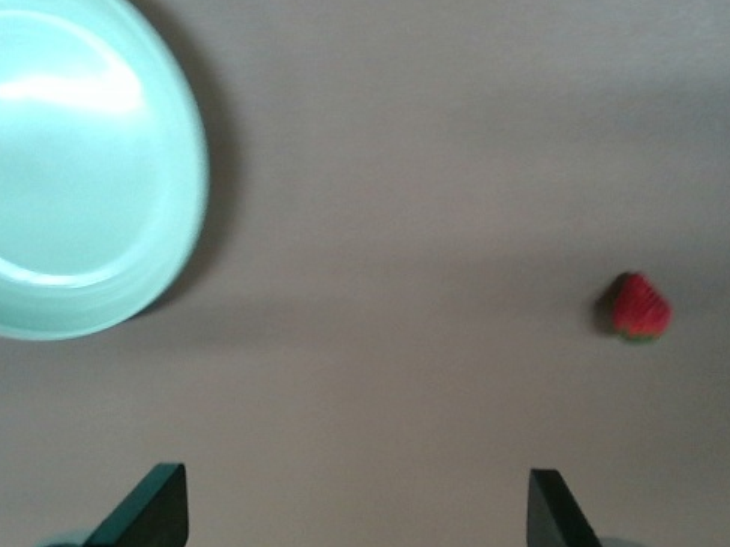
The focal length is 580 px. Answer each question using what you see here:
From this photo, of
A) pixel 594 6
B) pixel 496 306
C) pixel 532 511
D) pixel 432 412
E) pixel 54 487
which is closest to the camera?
pixel 532 511

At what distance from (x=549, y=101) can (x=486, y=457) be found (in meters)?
0.22

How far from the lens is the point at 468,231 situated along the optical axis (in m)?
0.32

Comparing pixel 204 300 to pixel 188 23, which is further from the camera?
pixel 204 300

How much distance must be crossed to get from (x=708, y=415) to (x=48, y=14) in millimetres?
433

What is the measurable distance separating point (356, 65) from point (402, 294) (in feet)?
0.42

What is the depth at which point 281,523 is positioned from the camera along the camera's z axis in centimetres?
39.4

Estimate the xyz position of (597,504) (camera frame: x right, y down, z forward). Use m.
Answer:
(0.154, 0.153, 0.375)

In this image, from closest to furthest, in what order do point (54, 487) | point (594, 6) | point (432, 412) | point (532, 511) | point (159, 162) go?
point (532, 511), point (594, 6), point (159, 162), point (432, 412), point (54, 487)

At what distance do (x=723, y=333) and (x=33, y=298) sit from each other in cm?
40.3

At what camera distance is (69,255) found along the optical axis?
0.34 m

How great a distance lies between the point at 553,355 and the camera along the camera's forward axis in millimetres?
343

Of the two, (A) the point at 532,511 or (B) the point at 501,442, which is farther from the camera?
(B) the point at 501,442

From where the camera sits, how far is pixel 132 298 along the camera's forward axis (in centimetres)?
32.7

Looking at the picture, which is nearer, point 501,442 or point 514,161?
point 514,161

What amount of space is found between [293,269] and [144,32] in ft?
0.46

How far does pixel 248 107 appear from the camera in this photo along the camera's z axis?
0.31 m

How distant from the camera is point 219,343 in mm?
353

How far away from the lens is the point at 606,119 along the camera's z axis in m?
0.30

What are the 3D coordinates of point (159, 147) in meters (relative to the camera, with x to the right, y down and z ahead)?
(-0.107, -0.066, 0.309)

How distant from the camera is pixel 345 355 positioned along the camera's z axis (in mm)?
351

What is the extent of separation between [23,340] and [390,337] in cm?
22.3

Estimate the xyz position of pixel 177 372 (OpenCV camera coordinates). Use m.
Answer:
(-0.115, 0.061, 0.361)
